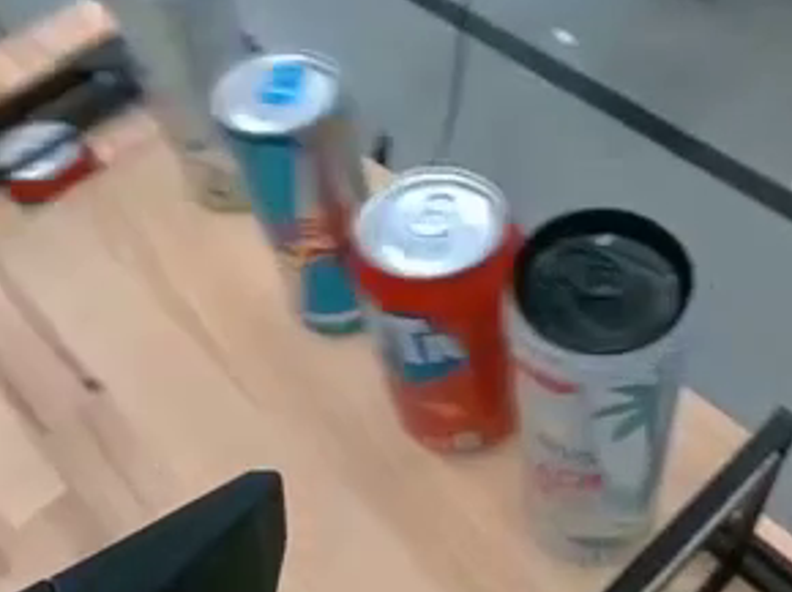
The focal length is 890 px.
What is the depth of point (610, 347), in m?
0.24
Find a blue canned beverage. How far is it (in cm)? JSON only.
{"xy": [282, 113], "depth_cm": 34.4}
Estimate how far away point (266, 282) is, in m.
0.47
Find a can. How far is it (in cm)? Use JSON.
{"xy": [432, 233], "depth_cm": 31.6}
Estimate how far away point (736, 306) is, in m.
1.67
